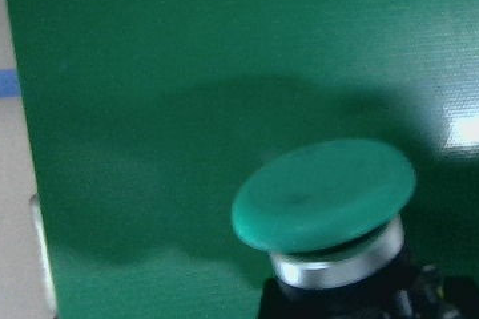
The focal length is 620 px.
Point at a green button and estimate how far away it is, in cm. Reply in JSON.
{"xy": [317, 198], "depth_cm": 14.1}
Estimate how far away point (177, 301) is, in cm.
17.1
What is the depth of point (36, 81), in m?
0.155
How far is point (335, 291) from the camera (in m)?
0.134
